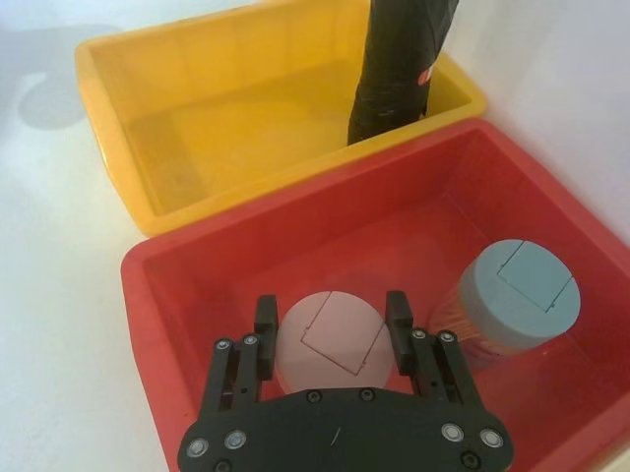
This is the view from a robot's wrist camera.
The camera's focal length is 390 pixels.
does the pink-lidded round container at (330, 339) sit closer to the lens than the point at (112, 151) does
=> yes
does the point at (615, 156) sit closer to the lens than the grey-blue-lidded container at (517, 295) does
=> no
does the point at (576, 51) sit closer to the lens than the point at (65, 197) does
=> yes
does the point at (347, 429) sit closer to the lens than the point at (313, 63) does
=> yes
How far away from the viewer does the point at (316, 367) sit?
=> 15.7 centimeters
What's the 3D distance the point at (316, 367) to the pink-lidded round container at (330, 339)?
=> 1.3 centimeters
